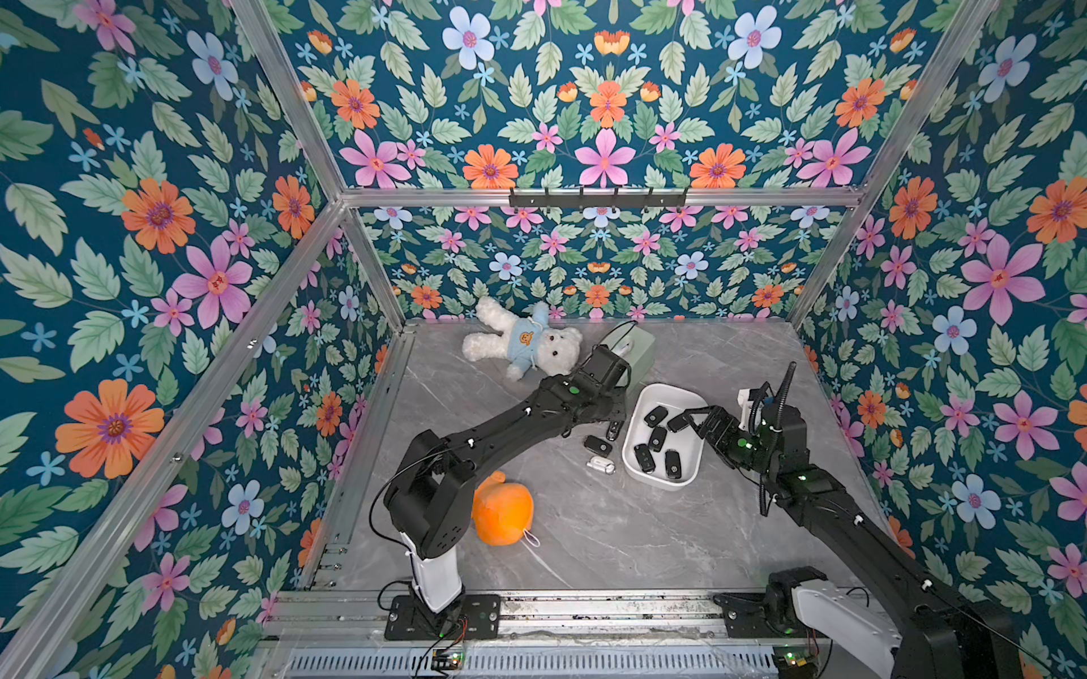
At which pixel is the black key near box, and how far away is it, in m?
(645, 455), 0.941 m
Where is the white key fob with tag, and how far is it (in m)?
(598, 463), 0.937 m
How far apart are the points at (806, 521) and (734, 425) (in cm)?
20.2
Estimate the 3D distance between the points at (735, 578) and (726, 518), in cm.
11.3
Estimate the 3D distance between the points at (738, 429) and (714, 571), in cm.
29.5
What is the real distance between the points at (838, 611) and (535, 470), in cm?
59.0
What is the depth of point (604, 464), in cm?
93.0
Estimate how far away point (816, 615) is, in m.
0.596
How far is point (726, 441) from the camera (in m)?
0.739
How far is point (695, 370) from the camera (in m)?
1.126
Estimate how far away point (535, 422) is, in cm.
56.3
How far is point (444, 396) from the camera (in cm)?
106.3
